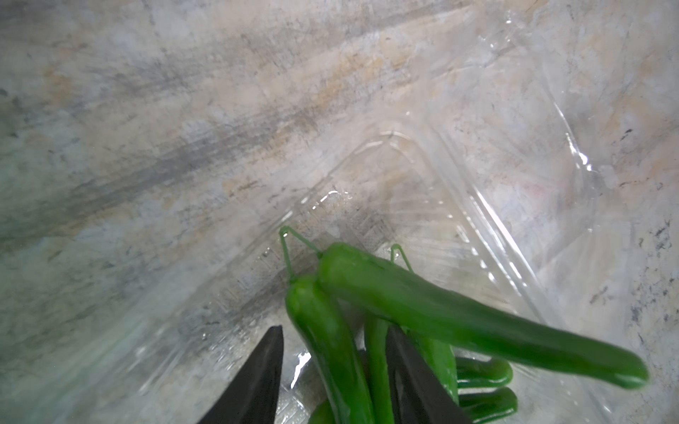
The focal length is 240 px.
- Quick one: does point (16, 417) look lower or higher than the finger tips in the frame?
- Lower.
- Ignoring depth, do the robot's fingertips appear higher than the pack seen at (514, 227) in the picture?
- No.
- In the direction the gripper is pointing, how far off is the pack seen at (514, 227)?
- Approximately 70mm.
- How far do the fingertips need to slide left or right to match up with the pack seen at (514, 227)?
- 116mm to the right.
